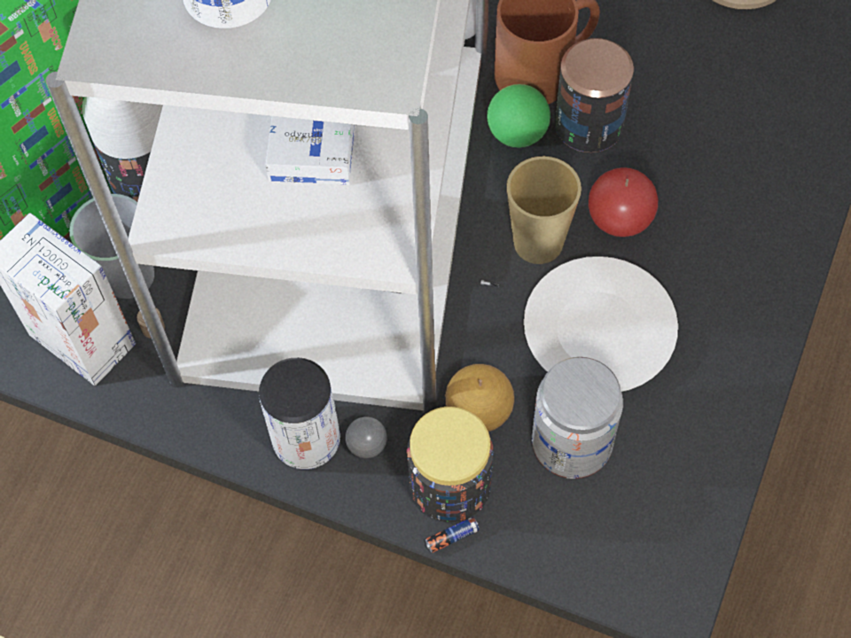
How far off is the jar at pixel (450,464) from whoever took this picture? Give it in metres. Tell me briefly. Somewhere near 1.32 m.
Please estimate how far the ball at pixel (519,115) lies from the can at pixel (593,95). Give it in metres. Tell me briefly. Close to 0.09 m.
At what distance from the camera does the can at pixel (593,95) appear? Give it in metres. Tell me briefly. Approximately 1.50 m.
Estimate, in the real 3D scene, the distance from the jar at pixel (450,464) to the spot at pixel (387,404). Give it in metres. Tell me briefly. Close to 0.16 m.
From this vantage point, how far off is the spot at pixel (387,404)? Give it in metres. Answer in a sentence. The depth is 1.46 m.
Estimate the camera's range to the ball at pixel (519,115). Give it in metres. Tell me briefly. About 1.55 m from the camera.
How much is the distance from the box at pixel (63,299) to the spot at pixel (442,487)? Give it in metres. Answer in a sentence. They're about 0.38 m apart.
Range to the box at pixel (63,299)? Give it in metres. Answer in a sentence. I'd say 1.34 m.
